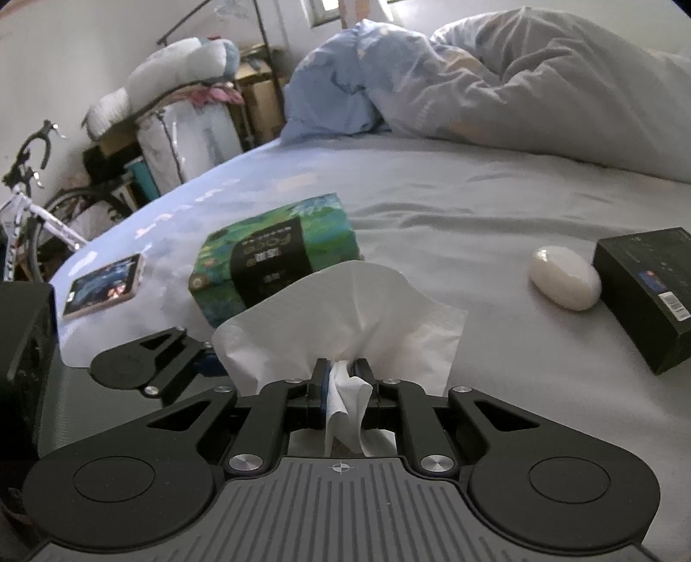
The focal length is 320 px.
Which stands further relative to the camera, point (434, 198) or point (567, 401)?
point (434, 198)

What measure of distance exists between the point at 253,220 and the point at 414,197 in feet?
0.61

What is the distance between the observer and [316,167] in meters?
0.58

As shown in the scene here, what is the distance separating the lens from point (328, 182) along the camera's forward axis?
481 millimetres

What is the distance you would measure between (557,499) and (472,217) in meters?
0.28

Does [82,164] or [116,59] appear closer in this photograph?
[82,164]

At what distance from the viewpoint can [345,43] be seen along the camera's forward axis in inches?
26.22

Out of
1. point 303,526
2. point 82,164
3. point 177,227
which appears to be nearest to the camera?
point 303,526

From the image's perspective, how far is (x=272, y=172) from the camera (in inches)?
24.85

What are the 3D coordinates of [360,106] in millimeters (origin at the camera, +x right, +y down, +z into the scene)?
(37, -428, 716)

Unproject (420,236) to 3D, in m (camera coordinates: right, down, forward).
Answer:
(0.068, -0.041, 0.288)

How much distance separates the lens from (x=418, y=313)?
14.5 cm

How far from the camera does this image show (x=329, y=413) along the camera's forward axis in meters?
0.09

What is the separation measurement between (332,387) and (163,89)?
4.442 ft

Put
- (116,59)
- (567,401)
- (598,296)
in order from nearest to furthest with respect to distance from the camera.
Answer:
(567,401) → (598,296) → (116,59)

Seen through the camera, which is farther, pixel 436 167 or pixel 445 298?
pixel 436 167

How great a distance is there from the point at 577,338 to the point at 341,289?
0.485 ft

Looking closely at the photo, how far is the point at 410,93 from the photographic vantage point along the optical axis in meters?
0.54

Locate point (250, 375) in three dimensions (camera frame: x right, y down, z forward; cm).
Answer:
(-4.3, 4.2, 13.6)

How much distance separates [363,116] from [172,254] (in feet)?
1.82

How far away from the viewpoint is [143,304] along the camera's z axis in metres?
0.31

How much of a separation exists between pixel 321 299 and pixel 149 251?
41.7cm

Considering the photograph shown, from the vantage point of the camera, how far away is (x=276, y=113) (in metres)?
1.30
